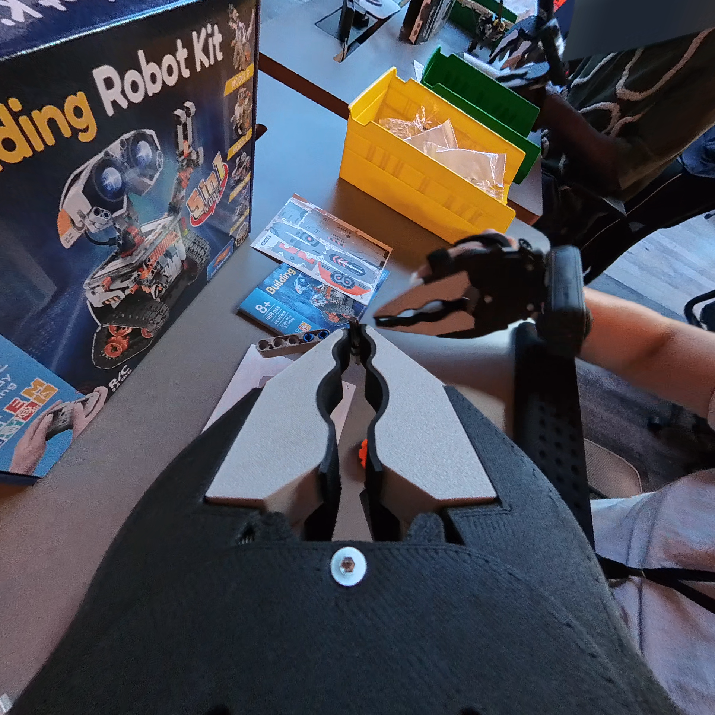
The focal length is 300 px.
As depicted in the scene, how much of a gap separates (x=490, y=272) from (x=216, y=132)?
0.250 m

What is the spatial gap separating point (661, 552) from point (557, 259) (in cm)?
34.6

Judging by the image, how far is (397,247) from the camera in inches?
18.68

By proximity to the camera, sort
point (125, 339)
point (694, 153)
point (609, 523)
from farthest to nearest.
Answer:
point (694, 153)
point (609, 523)
point (125, 339)

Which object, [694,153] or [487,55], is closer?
[694,153]

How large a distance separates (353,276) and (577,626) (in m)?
0.402

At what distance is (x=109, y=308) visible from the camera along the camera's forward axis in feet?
0.673

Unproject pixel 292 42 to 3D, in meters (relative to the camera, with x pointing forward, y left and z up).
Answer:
(0.668, 0.146, 0.701)

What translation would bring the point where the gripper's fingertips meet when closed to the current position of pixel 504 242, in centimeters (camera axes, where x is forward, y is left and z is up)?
(14.0, -14.4, 9.8)

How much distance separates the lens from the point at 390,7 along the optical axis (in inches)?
38.41

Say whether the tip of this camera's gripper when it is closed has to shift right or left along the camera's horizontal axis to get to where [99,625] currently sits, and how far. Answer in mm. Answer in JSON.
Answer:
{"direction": "left", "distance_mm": 40}

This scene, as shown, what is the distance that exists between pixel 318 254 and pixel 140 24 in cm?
27.5

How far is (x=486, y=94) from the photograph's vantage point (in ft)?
2.323

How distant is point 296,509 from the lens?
69mm

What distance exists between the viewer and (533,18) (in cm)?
71.0

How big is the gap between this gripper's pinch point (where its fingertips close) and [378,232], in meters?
0.372

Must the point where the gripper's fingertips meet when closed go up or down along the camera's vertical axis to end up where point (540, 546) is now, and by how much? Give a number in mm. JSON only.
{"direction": "down", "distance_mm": 50}

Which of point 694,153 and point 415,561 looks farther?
point 694,153

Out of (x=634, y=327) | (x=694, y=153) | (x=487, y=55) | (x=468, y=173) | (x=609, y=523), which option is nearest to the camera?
(x=634, y=327)

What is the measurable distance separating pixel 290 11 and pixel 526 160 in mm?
688

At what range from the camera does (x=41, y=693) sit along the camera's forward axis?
0.041 metres

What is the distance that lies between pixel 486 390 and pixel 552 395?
0.094 metres

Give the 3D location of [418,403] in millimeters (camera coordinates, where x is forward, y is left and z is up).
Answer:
(89, -18, -14)

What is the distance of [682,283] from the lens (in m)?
2.545

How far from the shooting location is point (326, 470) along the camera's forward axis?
7.1cm

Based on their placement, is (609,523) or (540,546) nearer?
(540,546)

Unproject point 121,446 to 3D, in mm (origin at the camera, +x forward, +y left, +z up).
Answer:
(250, 196, -74)
